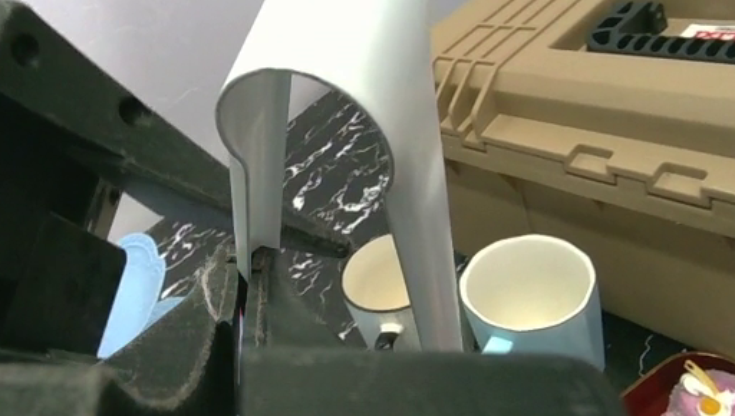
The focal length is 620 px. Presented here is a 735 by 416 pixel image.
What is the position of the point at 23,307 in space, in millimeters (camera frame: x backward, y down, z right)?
(-154, 26, -90)

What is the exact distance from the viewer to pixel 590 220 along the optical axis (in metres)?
0.443

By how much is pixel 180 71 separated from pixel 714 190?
2.334ft

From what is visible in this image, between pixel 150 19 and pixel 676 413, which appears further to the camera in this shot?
pixel 150 19

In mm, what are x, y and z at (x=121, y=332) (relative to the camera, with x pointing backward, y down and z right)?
(-345, 72, -142)

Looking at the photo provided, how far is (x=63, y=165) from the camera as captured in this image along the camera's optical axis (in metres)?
0.164

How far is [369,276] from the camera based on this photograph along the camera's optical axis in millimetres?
490

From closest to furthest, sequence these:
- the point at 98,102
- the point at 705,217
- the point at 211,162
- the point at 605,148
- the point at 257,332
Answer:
1. the point at 257,332
2. the point at 98,102
3. the point at 211,162
4. the point at 705,217
5. the point at 605,148

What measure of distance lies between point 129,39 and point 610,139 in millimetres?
648

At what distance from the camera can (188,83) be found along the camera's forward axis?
87.3 centimetres

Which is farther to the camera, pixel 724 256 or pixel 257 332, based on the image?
pixel 724 256

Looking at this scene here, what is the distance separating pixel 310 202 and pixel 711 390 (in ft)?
1.514

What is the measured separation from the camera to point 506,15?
0.480m

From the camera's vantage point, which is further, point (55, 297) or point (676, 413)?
point (676, 413)

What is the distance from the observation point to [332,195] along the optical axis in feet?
2.480

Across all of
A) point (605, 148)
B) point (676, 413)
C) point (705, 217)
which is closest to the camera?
point (705, 217)

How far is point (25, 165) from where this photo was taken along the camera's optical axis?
15.1cm

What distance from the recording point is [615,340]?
19.52 inches

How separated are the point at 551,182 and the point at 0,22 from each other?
1.127 ft

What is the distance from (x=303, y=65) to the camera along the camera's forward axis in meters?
0.100

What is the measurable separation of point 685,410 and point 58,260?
0.385m

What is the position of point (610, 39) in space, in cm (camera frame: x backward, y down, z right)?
(-40.4, -10.5, 14.8)

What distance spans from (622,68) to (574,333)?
6.20 inches
